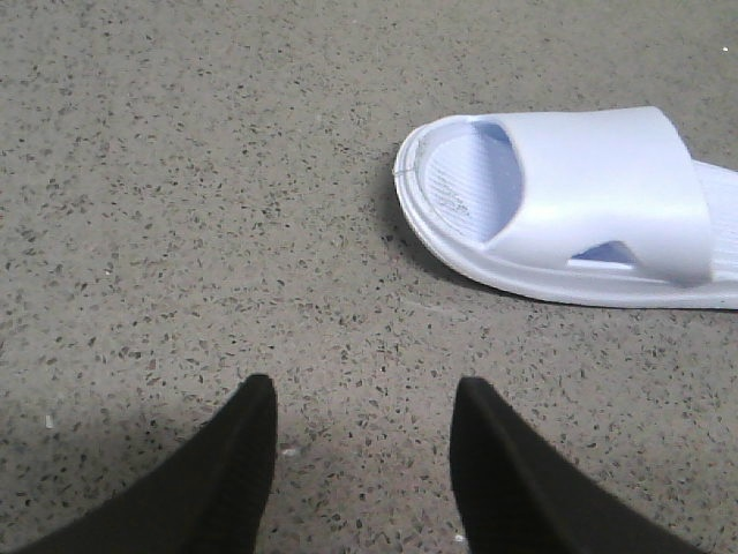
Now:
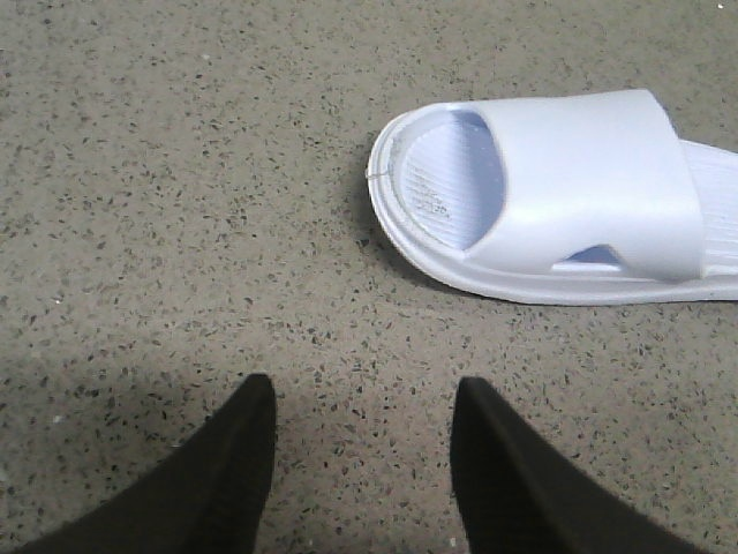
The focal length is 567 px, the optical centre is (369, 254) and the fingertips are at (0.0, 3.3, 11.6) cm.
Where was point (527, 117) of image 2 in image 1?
[543, 126]
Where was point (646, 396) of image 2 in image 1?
[660, 394]
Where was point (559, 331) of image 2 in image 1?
[575, 329]
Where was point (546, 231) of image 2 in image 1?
[561, 226]
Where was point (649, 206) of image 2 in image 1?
[659, 206]
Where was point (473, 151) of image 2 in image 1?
[492, 161]
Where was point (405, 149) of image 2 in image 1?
[429, 152]
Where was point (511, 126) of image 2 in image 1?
[530, 133]
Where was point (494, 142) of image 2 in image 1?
[512, 148]
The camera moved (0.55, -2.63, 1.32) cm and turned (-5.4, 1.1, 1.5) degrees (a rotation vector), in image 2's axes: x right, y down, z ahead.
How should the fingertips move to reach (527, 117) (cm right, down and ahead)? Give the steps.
Match in image 1: (543, 126)
Lens distortion: small
With the camera's turn undone = (543, 126) rotated by (5.4, -1.1, -1.5) degrees = (531, 65)
Parallax in y = 65 − 117 = -52 px
Pixels from centre = 65 − 254 = -189 px
Depth = (focal length × move down − pixels from centre × move ahead) ÷ parallax = (567 × (-2.63) − (-189) × 1.32) ÷ (-52) = (-1491.21 − (-249.48)) ÷ (-52) = -1241.73 ÷ (-52) = 23.9 cm
Right of the camera = (x − centre x) × depth ÷ focal length = (527 − 369) × 23.9 ÷ 567 = 6.7 cm
Down from the camera = (y − centre y) × depth ÷ focal length = (117 − 254) × 23.9 ÷ 567 = -5.8 cm
From the fingertips = (right, down, depth) − fingertips = (6.7, -5.8, 23.9) − (0.0, 3.3, 11.6) = (6.7, -9.1, 12.3) cm
Is that point where the fingertips would close? no
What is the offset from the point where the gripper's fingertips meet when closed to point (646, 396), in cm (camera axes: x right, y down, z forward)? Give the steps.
Match in image 1: (660, 394)
Lens distortion: small
With the camera's turn undone = (660, 394) rotated by (5.4, -1.1, -1.5) degrees = (644, 330)
Parallax in y = 330 − 396 = -66 px
Pixels from centre = 330 − 254 = 76 px
Depth = (focal length × move down − pixels from centre × move ahead) ÷ parallax = (567 × (-2.63) − 76 × 1.32) ÷ (-66) = (-1491.21 − 100.32) ÷ (-66) = -1591.53 ÷ (-66) = 24.1 cm
Right of the camera ≈ 11.6 cm
Down from the camera ≈ 6.0 cm
From the fingertips = (right, down, depth) − fingertips = (11.6, 6.0, 24.1) − (0.0, 3.3, 11.6) = (11.6, 2.7, 12.5) cm
Is that point where the fingertips would close? no
